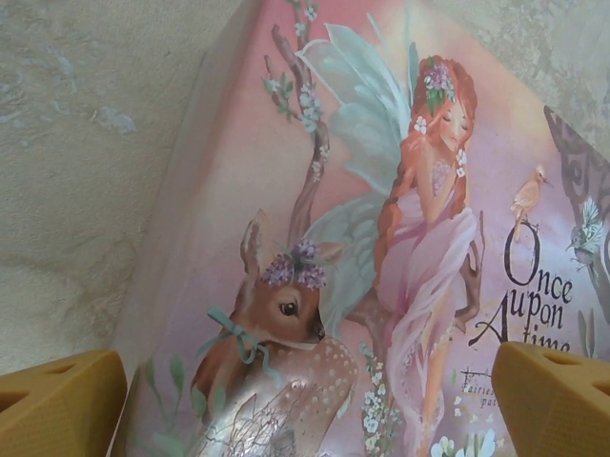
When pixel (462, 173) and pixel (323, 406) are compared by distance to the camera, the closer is pixel (323, 406).
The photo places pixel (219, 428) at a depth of 0.09 metres.
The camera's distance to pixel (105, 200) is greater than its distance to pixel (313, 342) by 0.05 metres.
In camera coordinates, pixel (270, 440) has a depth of 0.09 metres.
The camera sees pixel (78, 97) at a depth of 0.14 metres.
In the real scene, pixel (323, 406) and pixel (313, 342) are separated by 0.02 metres, point to point.
